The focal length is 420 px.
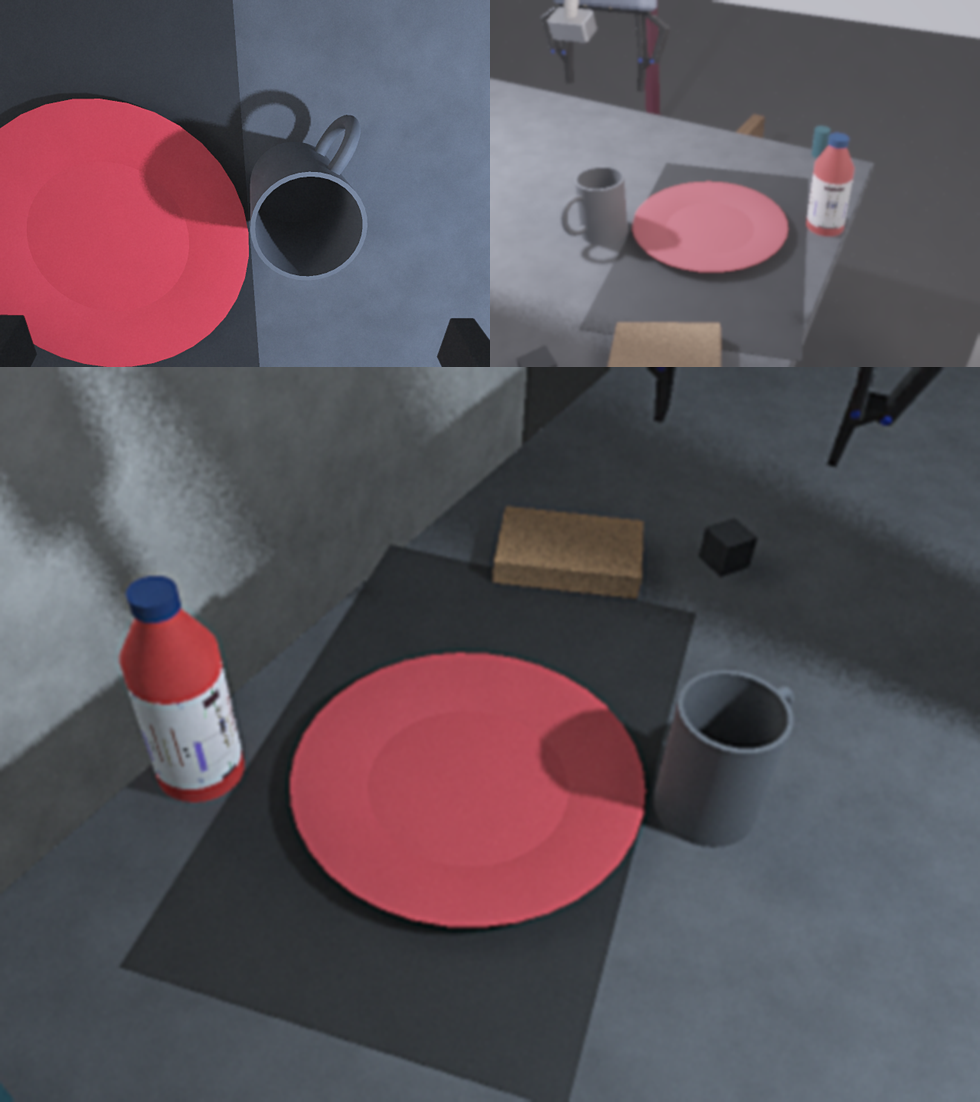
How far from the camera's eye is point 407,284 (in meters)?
0.386

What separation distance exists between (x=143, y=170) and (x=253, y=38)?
0.141m

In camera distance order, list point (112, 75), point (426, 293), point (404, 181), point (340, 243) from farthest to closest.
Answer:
point (426, 293), point (404, 181), point (112, 75), point (340, 243)

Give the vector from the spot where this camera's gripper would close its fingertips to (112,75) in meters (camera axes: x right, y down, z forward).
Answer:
(-0.105, -0.121, 0.241)

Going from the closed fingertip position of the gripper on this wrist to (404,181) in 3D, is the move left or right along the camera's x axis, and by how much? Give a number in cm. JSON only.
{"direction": "right", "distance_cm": 13.9}

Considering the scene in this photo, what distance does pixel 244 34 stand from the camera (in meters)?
0.325

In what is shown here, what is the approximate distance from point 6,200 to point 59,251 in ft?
0.205

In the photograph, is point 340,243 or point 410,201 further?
point 410,201

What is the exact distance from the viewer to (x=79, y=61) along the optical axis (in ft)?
1.088

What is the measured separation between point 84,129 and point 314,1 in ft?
0.679

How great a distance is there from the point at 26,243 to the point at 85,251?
0.052 meters

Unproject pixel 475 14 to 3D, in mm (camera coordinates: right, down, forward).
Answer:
(177, -130, 320)

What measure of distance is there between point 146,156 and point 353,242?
179 mm

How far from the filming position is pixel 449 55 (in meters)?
0.328

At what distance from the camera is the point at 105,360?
0.394 meters

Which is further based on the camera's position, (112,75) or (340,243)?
(112,75)

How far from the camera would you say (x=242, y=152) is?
1.153 ft

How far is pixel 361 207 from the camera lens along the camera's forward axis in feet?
0.850

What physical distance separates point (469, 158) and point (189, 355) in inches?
12.41

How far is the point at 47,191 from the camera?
0.358 meters

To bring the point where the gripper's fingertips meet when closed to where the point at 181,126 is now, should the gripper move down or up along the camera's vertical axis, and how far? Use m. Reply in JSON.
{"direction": "up", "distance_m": 0.082}

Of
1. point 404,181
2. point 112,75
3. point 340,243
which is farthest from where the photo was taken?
point 404,181

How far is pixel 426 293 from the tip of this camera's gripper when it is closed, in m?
0.347

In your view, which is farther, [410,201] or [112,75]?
[410,201]

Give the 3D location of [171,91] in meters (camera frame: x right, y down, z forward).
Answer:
(-0.059, -0.075, 0.338)

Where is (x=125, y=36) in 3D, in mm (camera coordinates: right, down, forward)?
(-93, -116, 326)

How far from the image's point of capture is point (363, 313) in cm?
39.5
